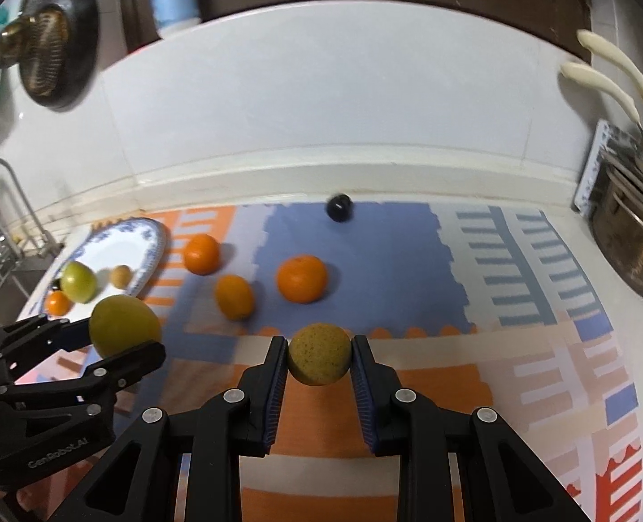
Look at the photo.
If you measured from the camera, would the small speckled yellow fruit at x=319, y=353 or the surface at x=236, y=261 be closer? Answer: The small speckled yellow fruit at x=319, y=353.
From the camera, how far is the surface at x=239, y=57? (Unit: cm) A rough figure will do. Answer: ~24 cm.
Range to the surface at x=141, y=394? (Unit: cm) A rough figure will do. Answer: ~16 cm.
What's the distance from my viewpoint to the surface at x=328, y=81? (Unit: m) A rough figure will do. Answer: ~0.26 m.
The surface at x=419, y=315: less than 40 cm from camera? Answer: Yep.
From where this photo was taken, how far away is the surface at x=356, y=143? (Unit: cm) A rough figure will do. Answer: ~32 cm.
